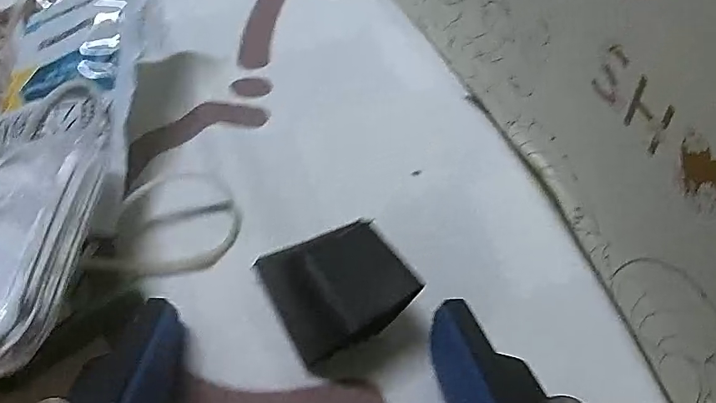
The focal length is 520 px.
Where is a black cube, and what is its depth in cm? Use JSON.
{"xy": [341, 289], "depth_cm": 10.5}
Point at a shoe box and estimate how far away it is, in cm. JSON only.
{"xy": [679, 72], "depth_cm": 7.1}
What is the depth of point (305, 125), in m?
0.162
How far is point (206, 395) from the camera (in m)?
0.112
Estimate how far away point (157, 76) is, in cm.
18.5
